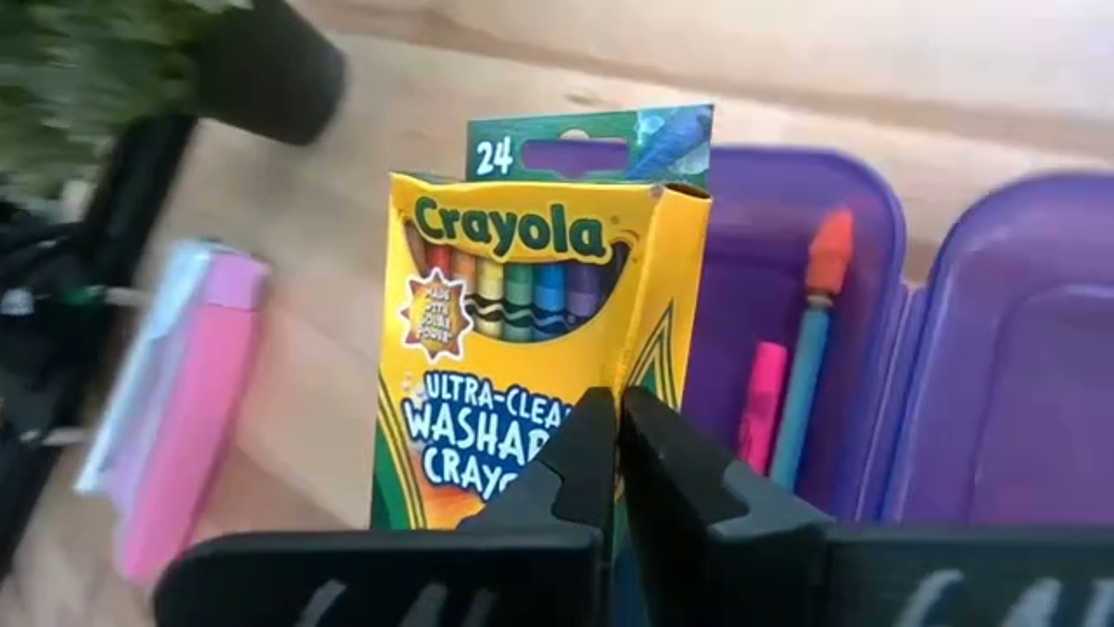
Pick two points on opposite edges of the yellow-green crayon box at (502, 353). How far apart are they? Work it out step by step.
Actual size ≈ 7.1 cm
Endpoints: (382, 347), (686, 363)
Size in pixels = √((686 − 382)² + (363 − 347)²) = 304 px
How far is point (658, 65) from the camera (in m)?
0.218
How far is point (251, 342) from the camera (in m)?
0.309
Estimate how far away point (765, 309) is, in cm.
18.0
